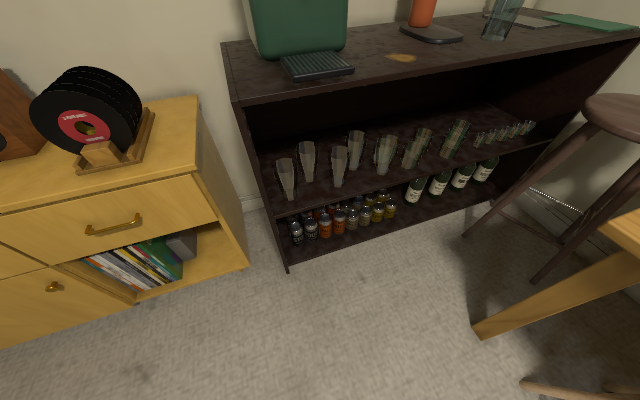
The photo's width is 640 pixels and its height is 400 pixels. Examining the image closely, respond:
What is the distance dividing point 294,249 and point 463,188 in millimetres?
1107

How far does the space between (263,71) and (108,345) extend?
1284 millimetres

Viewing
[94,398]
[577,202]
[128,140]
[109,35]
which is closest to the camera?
[128,140]

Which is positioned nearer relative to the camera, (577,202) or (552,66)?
(552,66)

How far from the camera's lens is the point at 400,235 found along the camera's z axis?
129.5 centimetres

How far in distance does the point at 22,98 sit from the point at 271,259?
1025 millimetres

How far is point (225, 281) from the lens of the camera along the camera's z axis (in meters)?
1.141

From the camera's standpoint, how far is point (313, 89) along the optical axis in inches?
20.72

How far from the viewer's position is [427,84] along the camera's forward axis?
119.9 cm

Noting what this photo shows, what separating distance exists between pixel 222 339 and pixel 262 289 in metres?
0.253

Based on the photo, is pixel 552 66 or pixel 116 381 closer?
pixel 116 381

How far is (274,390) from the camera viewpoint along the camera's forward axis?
2.807 ft

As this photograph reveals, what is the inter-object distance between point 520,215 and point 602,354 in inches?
27.84

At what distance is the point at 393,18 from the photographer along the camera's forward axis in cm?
94.1

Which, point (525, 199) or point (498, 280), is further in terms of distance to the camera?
point (525, 199)

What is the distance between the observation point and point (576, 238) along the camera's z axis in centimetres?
89.6

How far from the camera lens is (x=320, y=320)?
39.83 inches

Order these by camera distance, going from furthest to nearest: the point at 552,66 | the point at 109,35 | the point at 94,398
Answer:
the point at 552,66 > the point at 94,398 > the point at 109,35

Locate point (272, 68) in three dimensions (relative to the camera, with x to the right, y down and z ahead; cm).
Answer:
(-12.8, -35.6, 60.8)

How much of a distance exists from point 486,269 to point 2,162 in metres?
1.867

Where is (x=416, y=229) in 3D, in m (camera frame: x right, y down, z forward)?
(0.566, 0.173, 1.320)

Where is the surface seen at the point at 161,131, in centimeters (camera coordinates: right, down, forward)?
(-50.1, -21.6, 71.1)

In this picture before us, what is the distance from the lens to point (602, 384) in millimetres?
843
